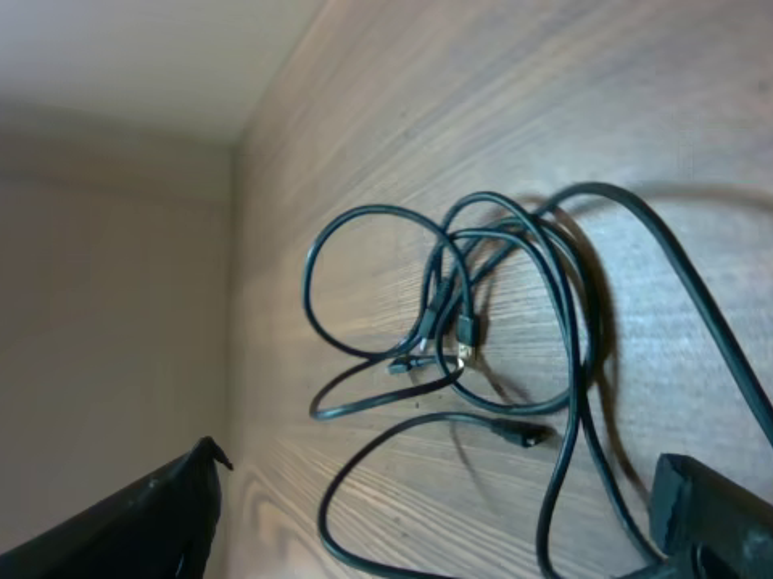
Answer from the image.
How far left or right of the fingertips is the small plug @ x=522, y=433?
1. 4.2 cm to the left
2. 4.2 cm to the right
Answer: 2. 4.2 cm to the right
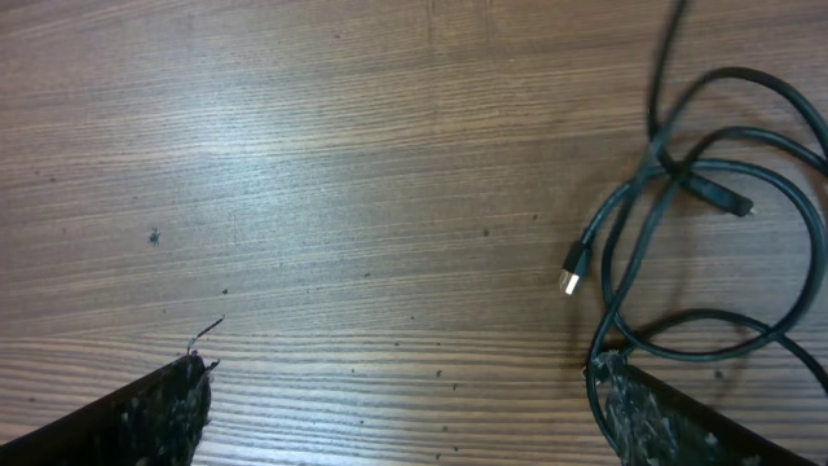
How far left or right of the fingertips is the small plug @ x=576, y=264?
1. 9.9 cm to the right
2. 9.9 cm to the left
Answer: 1. 9.9 cm to the right
